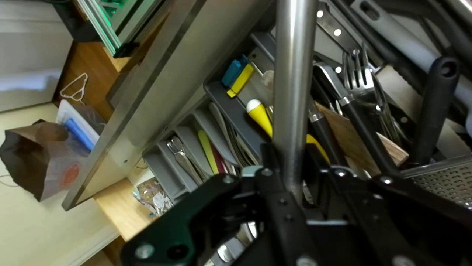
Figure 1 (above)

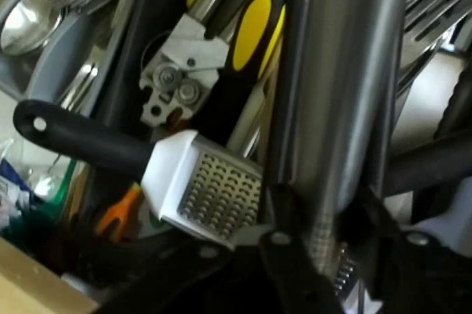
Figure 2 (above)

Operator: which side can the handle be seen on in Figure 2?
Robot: Left.
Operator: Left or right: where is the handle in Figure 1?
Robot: Right.
